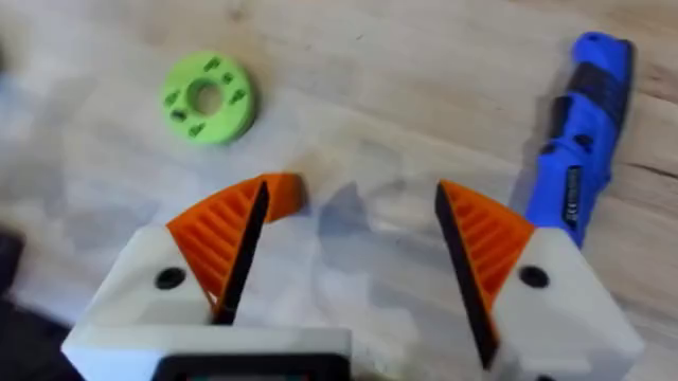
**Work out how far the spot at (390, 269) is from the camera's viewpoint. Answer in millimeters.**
I'd say 358 millimeters.

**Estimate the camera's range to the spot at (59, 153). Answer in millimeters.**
Its depth is about 402 millimeters.

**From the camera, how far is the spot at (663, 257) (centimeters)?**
About 32.6 centimeters from the camera.

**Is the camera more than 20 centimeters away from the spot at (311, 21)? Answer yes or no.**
Yes.

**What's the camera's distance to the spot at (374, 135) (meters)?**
Somewhere near 0.359 meters.

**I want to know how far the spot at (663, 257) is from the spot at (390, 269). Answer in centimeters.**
About 22.9 centimeters.

